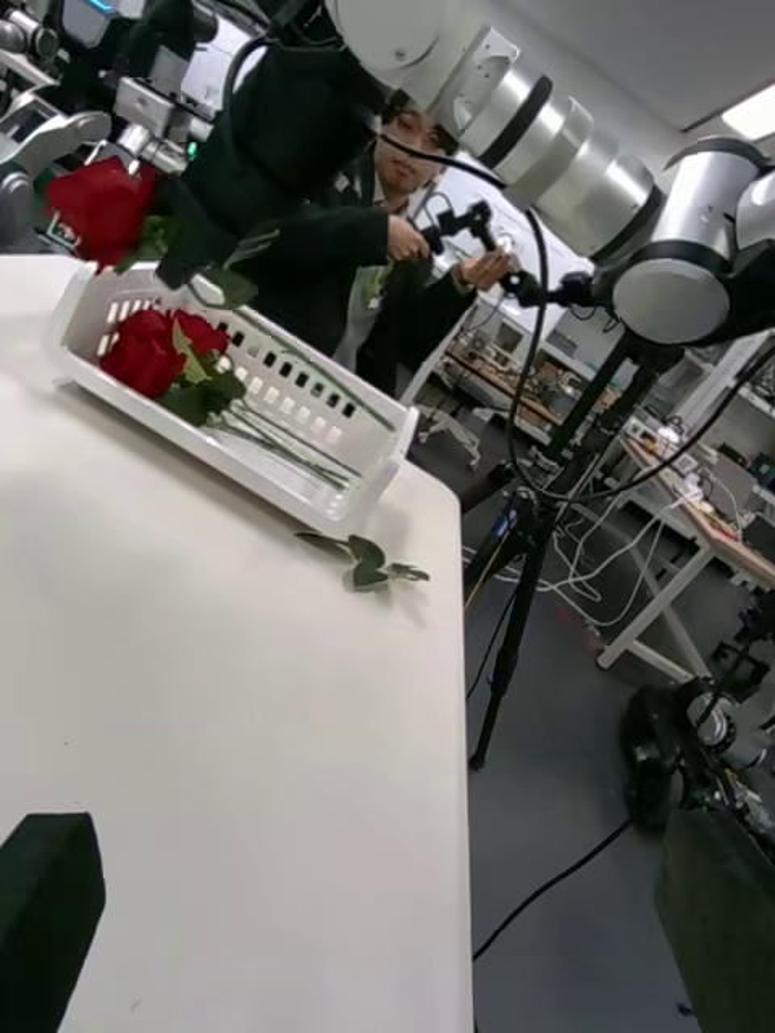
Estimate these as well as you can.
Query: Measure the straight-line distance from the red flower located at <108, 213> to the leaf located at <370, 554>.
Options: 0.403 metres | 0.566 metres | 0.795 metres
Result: 0.403 metres
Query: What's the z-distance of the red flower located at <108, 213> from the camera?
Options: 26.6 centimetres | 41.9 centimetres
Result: 41.9 centimetres
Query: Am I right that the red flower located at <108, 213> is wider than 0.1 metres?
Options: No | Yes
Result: No
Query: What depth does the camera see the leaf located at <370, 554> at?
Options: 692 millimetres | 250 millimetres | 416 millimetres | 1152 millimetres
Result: 692 millimetres
